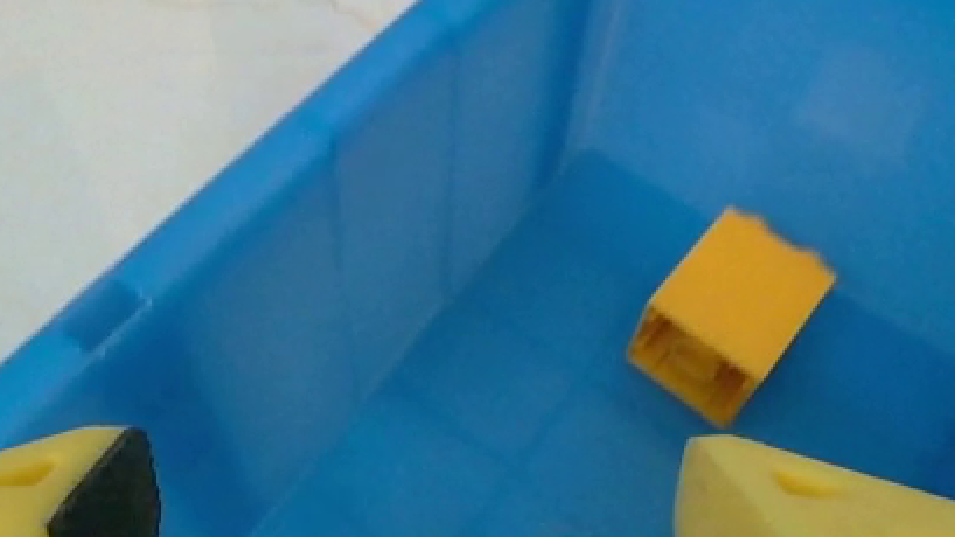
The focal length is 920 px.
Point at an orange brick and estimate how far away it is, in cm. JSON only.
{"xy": [727, 311], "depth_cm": 22.4}
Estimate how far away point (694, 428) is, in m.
0.239
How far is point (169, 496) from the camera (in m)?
0.177
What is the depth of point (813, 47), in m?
0.220
